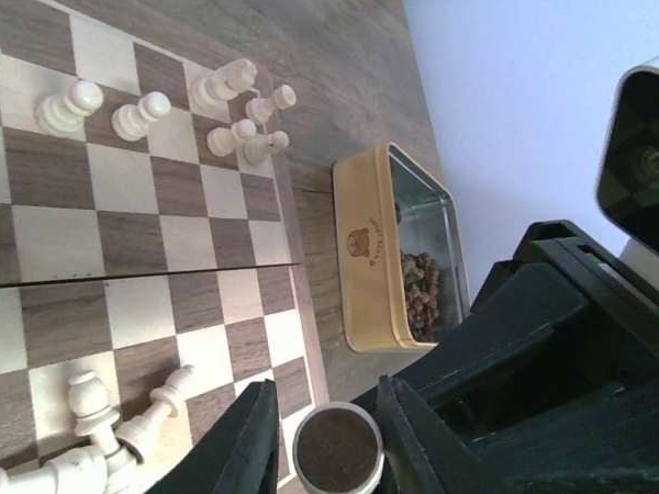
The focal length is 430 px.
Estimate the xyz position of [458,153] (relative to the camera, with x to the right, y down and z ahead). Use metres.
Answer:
(0.226, -0.165, 0.757)

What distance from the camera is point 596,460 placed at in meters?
0.087

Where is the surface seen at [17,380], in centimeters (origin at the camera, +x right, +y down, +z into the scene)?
(-10.4, 4.5, 14.1)

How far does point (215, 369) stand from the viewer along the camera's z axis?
0.694 feet

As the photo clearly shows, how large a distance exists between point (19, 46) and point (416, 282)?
410 mm

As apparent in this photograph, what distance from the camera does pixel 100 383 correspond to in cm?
15.3

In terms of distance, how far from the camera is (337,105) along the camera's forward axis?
446mm

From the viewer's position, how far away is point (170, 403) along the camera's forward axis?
6.85 inches

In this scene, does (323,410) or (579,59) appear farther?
(579,59)

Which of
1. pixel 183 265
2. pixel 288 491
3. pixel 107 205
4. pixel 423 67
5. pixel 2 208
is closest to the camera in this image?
pixel 2 208

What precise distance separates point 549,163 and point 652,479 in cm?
69.2

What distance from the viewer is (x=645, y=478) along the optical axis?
0.277ft

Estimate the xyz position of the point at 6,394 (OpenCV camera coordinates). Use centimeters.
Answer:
(-10.6, 4.8, 13.8)

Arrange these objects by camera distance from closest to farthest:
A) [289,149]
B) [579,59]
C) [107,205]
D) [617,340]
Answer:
[617,340] → [107,205] → [289,149] → [579,59]

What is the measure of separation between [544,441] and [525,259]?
0.060m

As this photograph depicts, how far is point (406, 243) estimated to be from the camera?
1.675 ft

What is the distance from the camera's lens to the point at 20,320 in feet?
0.477

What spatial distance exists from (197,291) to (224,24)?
0.708 ft

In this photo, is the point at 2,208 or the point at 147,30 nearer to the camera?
the point at 2,208

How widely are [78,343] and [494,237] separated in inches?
27.04

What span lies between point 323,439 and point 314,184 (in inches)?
12.13

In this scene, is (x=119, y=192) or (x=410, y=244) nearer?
(x=119, y=192)

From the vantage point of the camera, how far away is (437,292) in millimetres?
506
